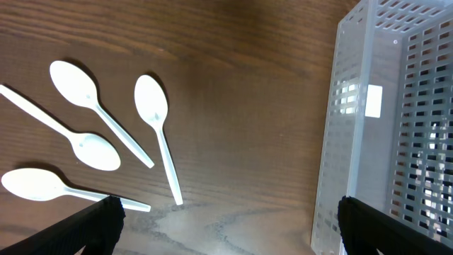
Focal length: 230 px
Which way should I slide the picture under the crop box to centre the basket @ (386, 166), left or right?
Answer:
left
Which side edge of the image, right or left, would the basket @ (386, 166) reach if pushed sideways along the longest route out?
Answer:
left
